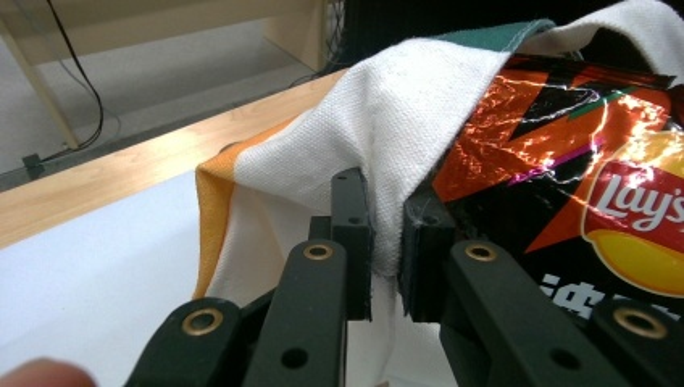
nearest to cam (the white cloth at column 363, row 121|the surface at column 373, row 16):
the white cloth at column 363, row 121
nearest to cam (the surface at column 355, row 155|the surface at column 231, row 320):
the surface at column 231, row 320
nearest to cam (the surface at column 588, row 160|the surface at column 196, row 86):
the surface at column 588, row 160
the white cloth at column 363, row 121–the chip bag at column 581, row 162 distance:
0.069 meters
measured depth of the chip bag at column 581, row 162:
0.108 meters
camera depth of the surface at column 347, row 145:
0.106 meters
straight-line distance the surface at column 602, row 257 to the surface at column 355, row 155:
0.081 meters
